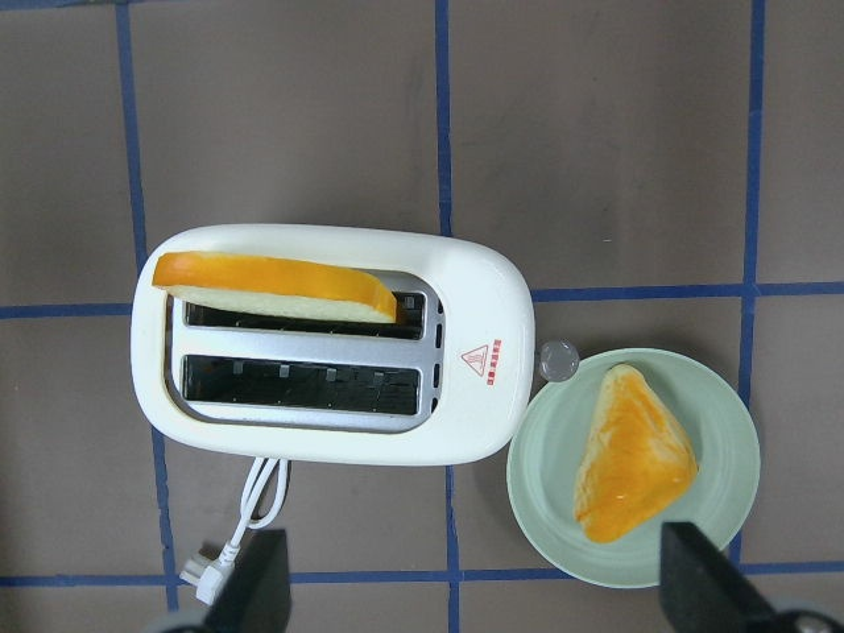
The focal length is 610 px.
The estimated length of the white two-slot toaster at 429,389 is 22.0cm.
